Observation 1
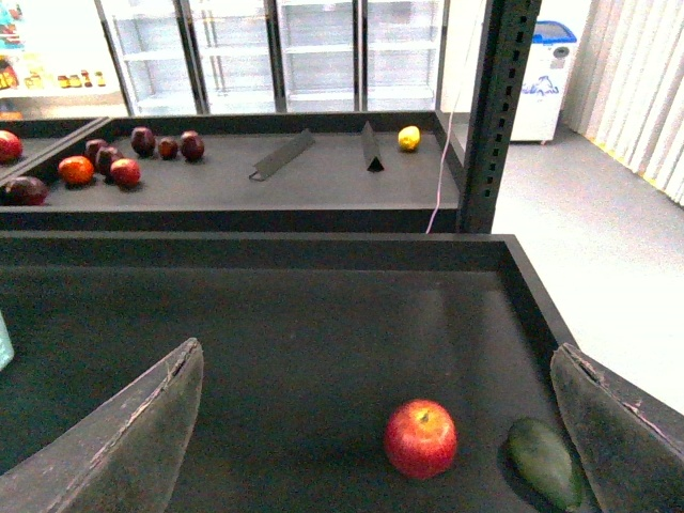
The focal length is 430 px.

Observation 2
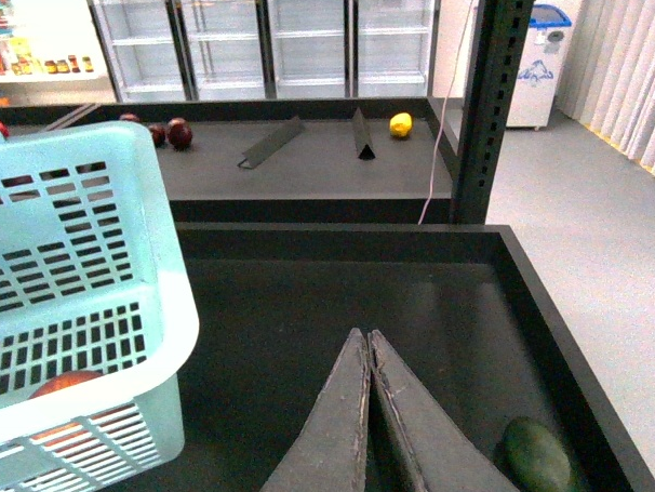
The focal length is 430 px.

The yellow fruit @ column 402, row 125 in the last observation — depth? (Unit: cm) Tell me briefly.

Approximately 129.0 centimeters.

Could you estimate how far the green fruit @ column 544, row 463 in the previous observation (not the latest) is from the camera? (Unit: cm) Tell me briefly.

45.0 centimeters.

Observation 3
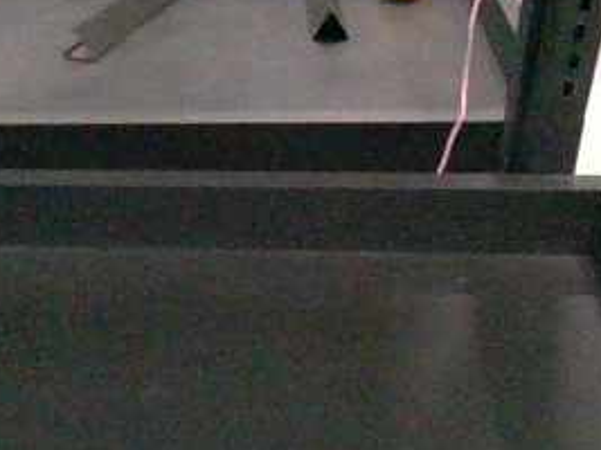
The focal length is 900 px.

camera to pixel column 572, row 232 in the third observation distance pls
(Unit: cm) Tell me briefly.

It's roughly 81.3 centimeters from the lens.

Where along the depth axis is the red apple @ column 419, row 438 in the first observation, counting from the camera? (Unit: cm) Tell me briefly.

Approximately 46.0 centimeters.

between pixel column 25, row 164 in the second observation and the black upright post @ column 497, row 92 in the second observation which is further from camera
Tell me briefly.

The black upright post @ column 497, row 92 in the second observation, it's more distant.

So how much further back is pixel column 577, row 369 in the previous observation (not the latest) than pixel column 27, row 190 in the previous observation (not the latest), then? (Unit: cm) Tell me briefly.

Estimated 11.8 centimeters.

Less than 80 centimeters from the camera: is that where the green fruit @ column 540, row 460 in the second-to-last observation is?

Yes.

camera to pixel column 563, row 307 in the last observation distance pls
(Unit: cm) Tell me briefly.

Around 76.2 centimeters.

